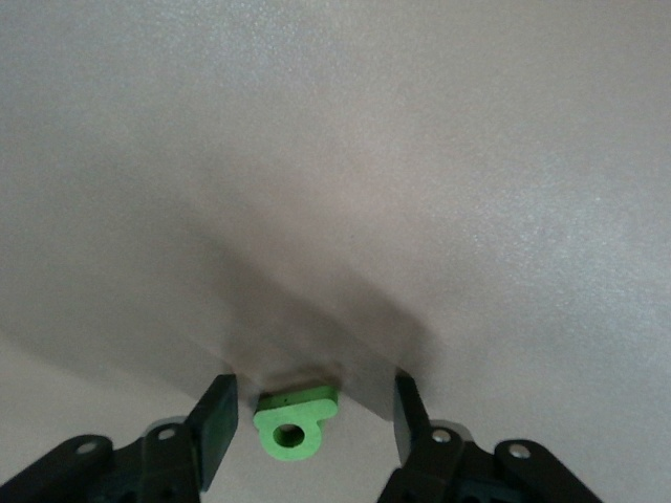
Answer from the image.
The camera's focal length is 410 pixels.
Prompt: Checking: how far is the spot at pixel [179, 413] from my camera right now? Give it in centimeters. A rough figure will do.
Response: around 16 cm

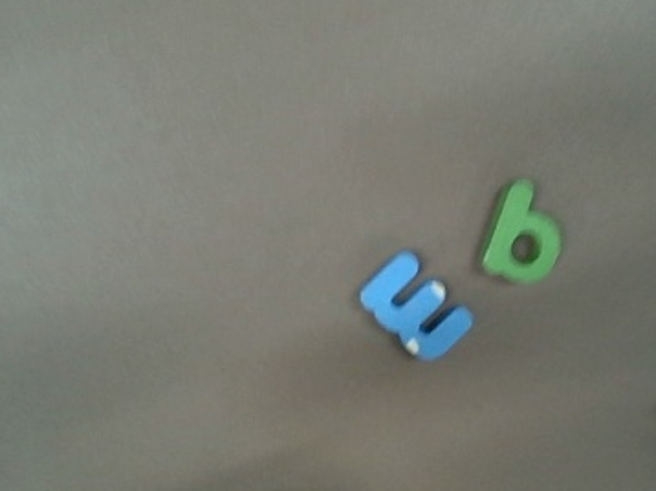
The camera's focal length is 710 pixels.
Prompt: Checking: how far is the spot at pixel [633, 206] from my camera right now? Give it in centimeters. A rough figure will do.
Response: around 25 cm

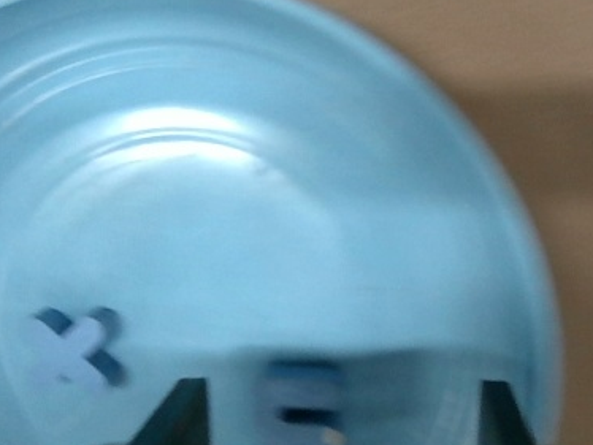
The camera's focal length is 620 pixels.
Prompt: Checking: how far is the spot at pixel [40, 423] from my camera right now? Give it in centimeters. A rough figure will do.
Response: around 20 cm

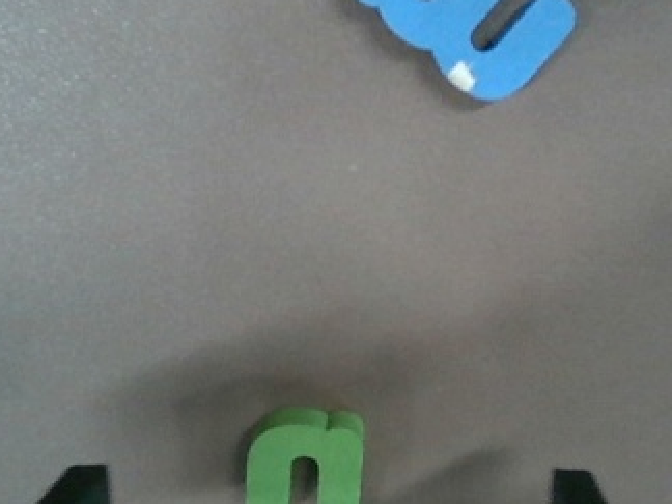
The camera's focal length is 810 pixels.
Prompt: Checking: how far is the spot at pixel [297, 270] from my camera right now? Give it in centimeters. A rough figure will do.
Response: around 16 cm

